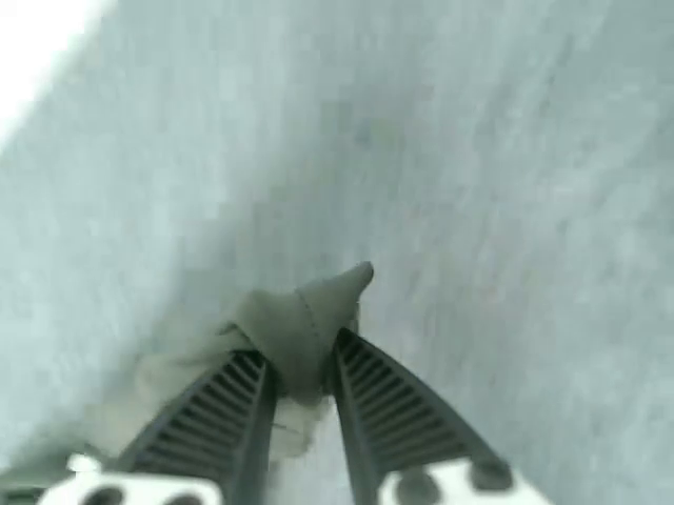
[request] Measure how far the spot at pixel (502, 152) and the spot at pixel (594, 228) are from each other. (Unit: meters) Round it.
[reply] 0.07 meters
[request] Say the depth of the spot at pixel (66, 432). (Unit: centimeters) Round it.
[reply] 33 centimeters
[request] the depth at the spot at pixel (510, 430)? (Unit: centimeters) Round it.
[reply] 27 centimeters
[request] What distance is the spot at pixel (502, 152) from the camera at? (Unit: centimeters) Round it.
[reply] 28 centimeters
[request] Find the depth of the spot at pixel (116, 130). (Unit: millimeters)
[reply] 334 millimeters
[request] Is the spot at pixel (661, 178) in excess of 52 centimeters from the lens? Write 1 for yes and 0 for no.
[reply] 0
